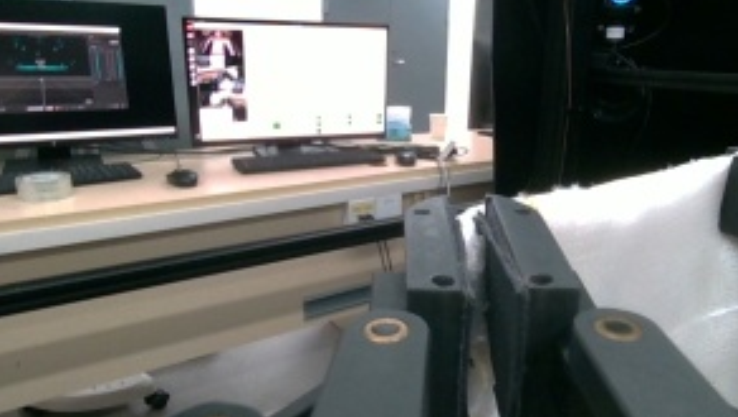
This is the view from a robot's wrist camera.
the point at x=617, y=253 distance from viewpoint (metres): 0.16
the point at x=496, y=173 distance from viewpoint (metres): 1.40
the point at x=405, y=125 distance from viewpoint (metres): 2.00
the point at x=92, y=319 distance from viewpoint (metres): 1.25
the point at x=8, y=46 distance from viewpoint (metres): 1.37
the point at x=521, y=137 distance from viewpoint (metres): 1.37
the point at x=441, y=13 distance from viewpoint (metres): 5.19
